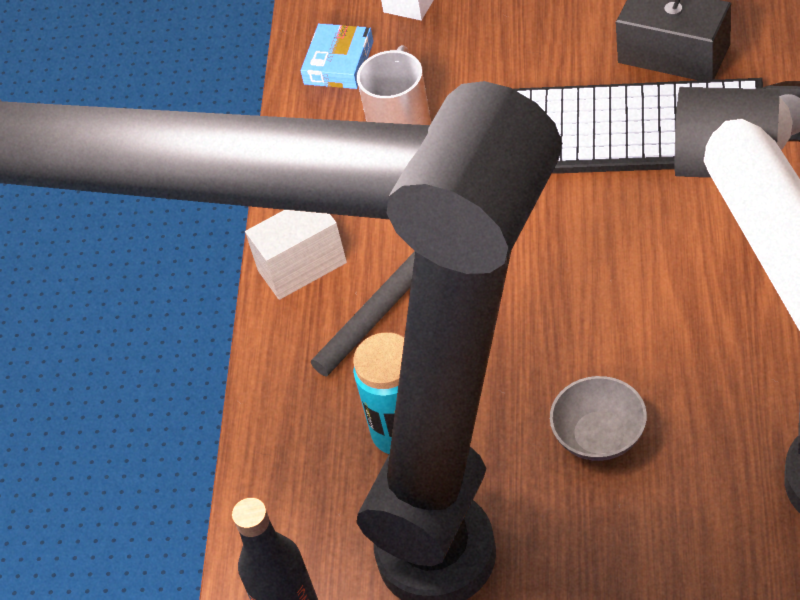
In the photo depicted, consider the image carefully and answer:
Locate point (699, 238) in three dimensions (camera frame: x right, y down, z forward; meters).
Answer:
(0.335, -0.069, 1.935)

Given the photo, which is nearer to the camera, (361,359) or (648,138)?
(361,359)

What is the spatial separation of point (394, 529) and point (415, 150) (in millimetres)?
519

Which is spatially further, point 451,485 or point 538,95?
point 538,95

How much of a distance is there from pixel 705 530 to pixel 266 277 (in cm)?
57.7

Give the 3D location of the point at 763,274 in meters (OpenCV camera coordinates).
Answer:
(0.398, -0.028, 1.893)

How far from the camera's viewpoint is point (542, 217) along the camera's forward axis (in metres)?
1.984

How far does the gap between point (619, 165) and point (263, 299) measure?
0.438 meters

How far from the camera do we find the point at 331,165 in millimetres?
1234

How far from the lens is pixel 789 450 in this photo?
171.9cm

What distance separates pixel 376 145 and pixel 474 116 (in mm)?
78

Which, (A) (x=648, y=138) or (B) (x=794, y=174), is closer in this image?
(B) (x=794, y=174)

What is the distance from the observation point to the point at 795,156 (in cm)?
198.7

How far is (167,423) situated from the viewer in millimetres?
2761

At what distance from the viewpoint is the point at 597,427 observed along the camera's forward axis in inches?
70.84

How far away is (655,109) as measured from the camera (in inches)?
80.21

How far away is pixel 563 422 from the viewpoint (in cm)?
179.7
